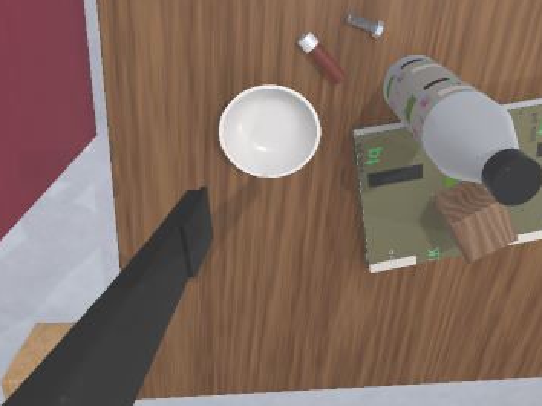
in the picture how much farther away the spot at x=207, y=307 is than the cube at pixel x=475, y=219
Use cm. The spot at x=207, y=307 sits 14.0 centimetres further back.
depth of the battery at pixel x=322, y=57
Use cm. About 35.0 centimetres.
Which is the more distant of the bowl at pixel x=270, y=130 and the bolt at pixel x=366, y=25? It would be the bowl.
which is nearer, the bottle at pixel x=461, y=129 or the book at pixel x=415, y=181 It's the bottle.
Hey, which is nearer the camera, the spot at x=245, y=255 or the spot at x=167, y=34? The spot at x=167, y=34, by the look of it.
